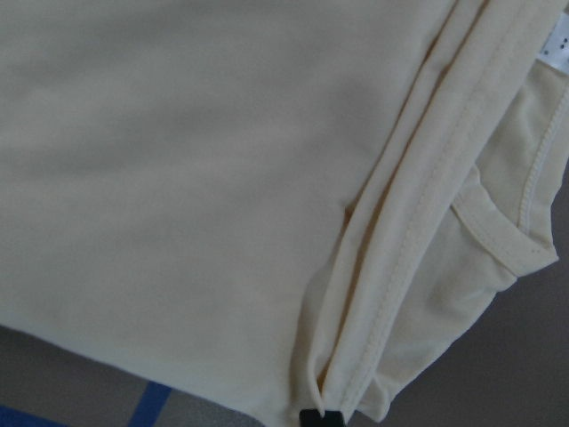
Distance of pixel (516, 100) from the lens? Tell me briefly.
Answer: It's about 176 millimeters away.
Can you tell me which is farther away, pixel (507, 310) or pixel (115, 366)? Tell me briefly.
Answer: I'd go with pixel (507, 310).
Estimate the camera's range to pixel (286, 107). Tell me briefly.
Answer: Close to 161 millimeters.
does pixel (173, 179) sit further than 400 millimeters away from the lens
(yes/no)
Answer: no
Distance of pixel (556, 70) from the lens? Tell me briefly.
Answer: About 177 millimeters from the camera.
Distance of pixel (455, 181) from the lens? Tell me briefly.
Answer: The depth is 169 millimeters.
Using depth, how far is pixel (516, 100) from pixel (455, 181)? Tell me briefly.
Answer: roughly 47 millimeters
